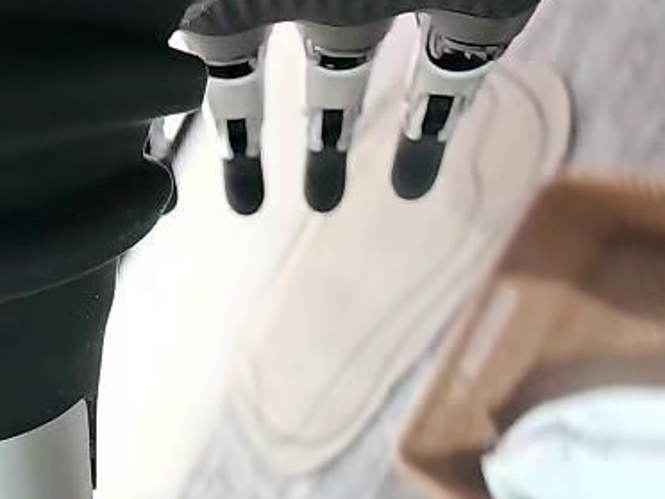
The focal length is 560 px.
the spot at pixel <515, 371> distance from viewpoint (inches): 20.6
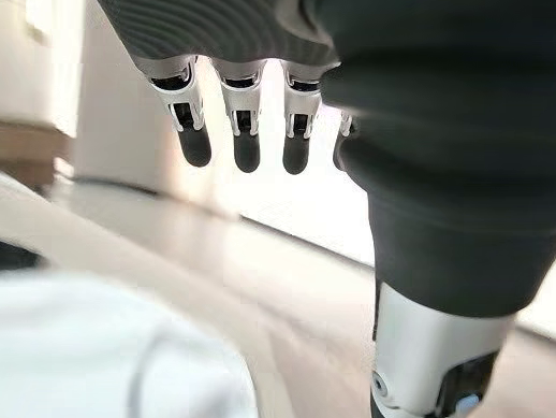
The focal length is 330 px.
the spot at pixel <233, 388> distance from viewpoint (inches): 7.1
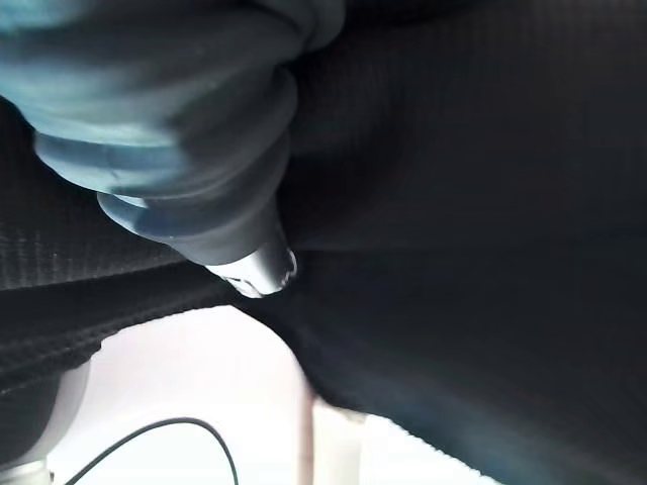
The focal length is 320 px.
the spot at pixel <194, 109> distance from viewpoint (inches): 1.7
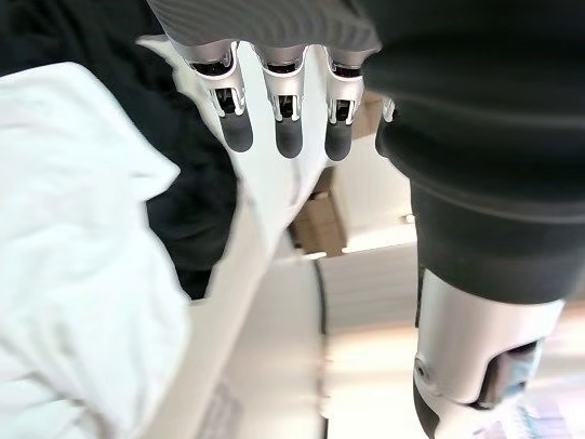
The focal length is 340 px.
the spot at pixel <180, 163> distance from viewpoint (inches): 14.8
